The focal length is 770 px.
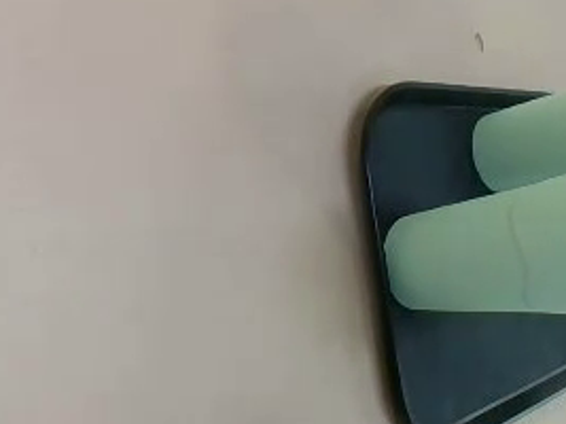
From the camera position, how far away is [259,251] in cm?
44.2

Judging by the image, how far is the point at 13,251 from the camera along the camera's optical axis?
347 mm

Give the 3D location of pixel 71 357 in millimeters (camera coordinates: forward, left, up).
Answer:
(359, 104, -69)

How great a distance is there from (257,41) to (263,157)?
0.238 ft

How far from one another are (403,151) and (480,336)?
0.506 feet

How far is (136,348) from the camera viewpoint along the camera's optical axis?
383 millimetres

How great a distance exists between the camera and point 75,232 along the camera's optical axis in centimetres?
36.9

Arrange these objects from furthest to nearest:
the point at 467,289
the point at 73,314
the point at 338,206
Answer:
the point at 338,206
the point at 467,289
the point at 73,314

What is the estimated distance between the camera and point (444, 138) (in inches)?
22.26

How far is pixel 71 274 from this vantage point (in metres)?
0.365

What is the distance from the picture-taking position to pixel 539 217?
403 millimetres

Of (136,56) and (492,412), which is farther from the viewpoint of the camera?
(492,412)

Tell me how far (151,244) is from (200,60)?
11.0 centimetres

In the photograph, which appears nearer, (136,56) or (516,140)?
(136,56)

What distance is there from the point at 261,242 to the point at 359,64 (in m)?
0.152

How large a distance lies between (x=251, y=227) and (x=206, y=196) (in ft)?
0.114

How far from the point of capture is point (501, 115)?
0.571 meters

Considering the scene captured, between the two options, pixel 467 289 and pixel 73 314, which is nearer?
pixel 73 314

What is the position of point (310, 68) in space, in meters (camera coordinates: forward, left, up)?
(0.487, -0.016, 0.092)

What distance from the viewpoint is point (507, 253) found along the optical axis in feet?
1.372

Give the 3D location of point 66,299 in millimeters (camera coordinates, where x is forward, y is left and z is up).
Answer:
(362, 106, -42)

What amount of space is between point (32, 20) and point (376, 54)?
0.252 meters

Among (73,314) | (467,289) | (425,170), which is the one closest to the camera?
(73,314)
